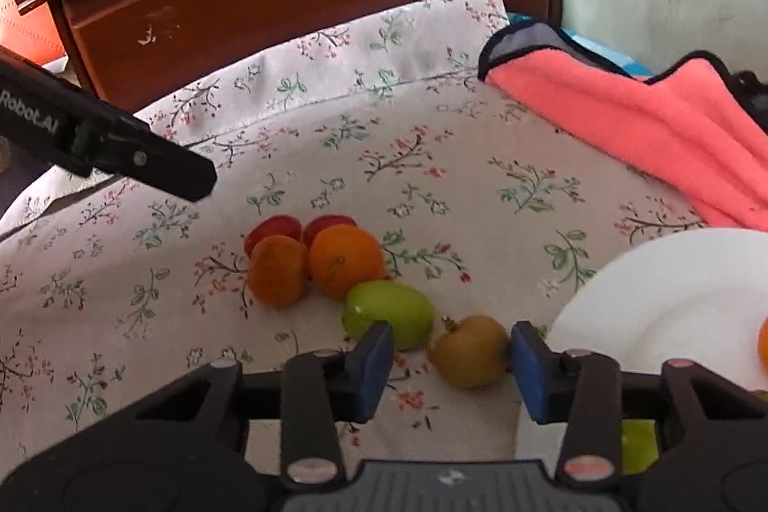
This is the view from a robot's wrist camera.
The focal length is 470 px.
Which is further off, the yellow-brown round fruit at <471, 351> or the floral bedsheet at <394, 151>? My answer is the floral bedsheet.
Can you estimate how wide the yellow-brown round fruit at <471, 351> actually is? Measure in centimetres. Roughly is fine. Probably around 3 centimetres.
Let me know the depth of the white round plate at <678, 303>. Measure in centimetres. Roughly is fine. Somewhere near 18 centimetres.
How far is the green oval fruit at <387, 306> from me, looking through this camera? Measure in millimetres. I'd say 171 millimetres.
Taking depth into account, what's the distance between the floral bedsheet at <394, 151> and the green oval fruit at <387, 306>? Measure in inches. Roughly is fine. ~5 inches
